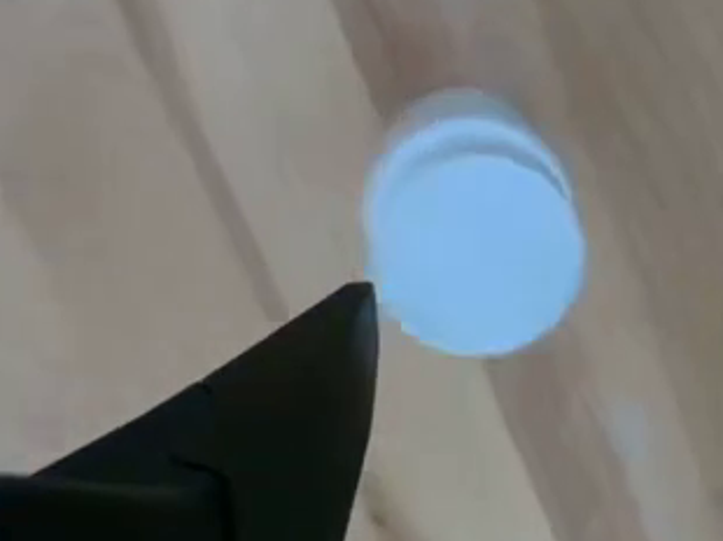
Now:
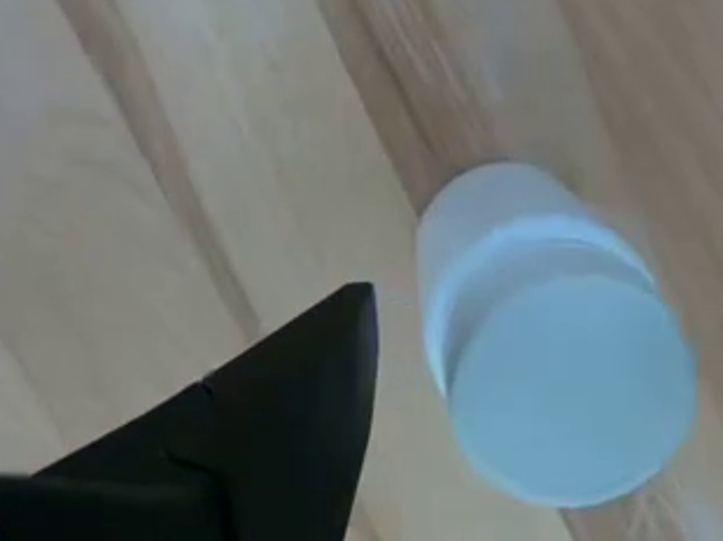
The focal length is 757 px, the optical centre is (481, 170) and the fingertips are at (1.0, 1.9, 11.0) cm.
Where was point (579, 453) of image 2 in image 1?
[482, 306]
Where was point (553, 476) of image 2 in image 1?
[466, 328]
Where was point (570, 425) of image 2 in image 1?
[474, 281]
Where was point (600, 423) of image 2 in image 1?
[500, 282]
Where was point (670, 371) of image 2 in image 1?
[559, 243]
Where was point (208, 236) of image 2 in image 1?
[198, 137]
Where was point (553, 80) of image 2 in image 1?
[512, 16]
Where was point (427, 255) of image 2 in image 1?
[382, 157]
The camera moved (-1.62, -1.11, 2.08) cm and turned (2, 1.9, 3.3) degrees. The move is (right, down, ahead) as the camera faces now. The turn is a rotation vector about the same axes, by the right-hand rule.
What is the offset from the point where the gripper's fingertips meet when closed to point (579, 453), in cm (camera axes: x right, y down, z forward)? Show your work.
Match in image 1: (482, 306)
Lens distortion: small
Without the rotation = (482, 306) rotated by (-2, -1.9, -3.3) degrees = (465, 334)
Disparity in y = 334 − 453 = -119 px
Pixels from centre = 334 − 170 = 164 px
Depth = (focal length × move down − pixels from centre × move ahead) / disparity = (757 × (-1.11) − 164 × 2.08) / (-119) = (-840.27 − 341.12) / (-119) = -1181.39 / (-119) = 9.9 cm
Right of the camera = (x − centre x) × depth / focal length = (579 − 481) × 9.9 / 757 = 1.3 cm
Down from the camera = (y − centre y) × depth / focal length = (453 − 170) × 9.9 / 757 = 3.7 cm
Offset = (right, down, depth) − fingertips = (1.3, 3.7, 9.9) − (1.0, 1.9, 11.0) = (0.3, 1.8, -1.1) cm
Between the fingers? maybe
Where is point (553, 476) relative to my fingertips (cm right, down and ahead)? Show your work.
Match in image 1: (466, 328)
Lens distortion: small
Without the rotation = (466, 328) rotated by (-2, -1.9, -3.3) degrees = (451, 357)
Disparity in y = 357 − 476 = -119 px
Pixels from centre = 357 − 170 = 187 px
Depth = (focal length × move down − pixels from centre × move ahead) / disparity = (757 × (-1.11) − 187 × 2.08) / (-119) = (-840.27 − 388.96) / (-119) = -1229.23 / (-119) = 10.3 cm
Right of the camera = (x − centre x) × depth / focal length = (553 − 481) × 10.3 / 757 = 1.0 cm
Down from the camera = (y − centre y) × depth / focal length = (476 − 170) × 10.3 / 757 = 4.2 cm
Offset = (right, down, depth) − fingertips = (1.0, 4.2, 10.3) − (1.0, 1.9, 11.0) = (0.0, 2.3, -0.7) cm
Between the fingers? no
